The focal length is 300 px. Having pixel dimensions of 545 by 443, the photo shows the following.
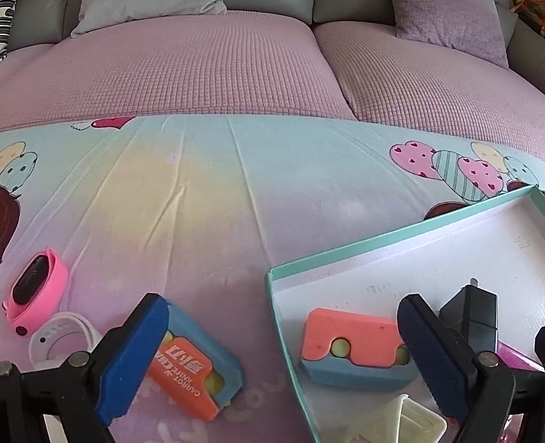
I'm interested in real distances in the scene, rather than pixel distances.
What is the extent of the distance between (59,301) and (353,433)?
19.2 centimetres

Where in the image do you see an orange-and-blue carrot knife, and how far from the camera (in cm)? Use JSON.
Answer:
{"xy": [353, 346], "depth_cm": 14.5}

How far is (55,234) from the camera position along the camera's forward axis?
0.195m

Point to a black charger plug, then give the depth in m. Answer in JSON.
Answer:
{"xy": [475, 316], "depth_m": 0.133}

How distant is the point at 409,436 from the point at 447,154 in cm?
28.5

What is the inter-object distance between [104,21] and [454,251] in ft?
2.652

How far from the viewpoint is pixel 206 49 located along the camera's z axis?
0.420 metres

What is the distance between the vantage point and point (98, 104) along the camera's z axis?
12.91 inches

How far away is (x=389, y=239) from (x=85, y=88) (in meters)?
0.444

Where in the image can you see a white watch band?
(57,333)

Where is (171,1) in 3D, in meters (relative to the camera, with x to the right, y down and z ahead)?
(-0.240, -0.506, 0.524)

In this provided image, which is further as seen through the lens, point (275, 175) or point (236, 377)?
point (275, 175)

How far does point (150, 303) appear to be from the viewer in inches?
3.89

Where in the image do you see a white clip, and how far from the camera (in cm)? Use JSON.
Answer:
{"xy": [385, 440], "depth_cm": 9.4}

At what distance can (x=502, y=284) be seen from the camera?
0.608ft

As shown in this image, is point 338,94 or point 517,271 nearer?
point 517,271

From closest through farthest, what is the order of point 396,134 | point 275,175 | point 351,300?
point 351,300 < point 275,175 < point 396,134

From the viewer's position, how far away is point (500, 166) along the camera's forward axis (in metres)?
0.281

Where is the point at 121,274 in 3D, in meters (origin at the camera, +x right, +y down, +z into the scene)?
(-0.103, 0.036, 0.184)

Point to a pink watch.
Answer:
(37,289)

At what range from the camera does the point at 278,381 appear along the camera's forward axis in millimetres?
153

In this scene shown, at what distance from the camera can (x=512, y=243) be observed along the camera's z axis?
0.688ft
